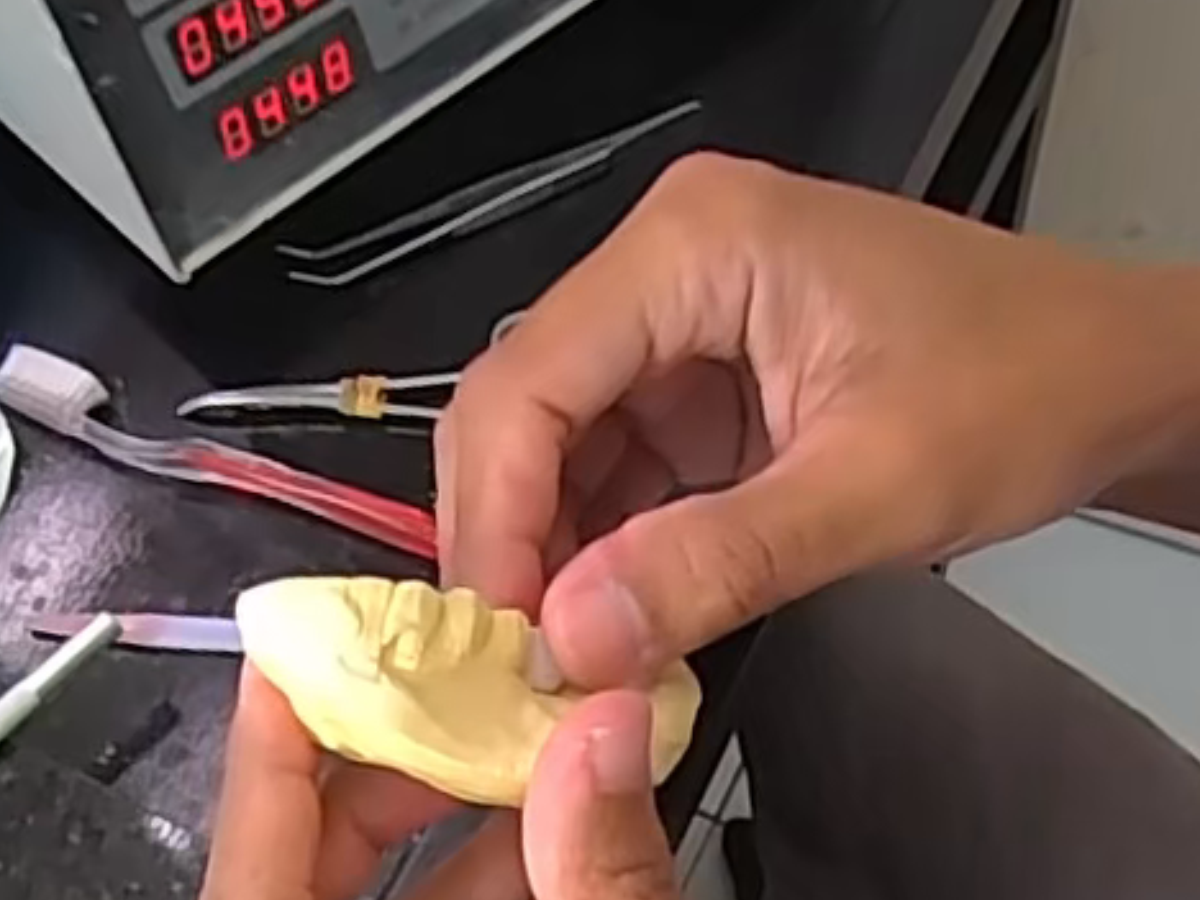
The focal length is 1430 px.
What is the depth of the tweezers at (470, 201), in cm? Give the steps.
Edges: (280, 268), (697, 118)
True size across the view ~ 14.4 cm
Size in pixels = sqrt((697 - 280)**2 + (268 - 118)**2) = 443 px
Distance = focal length * true size / size in pixels = 1430 * 14.4 / 443 = 46.5 cm
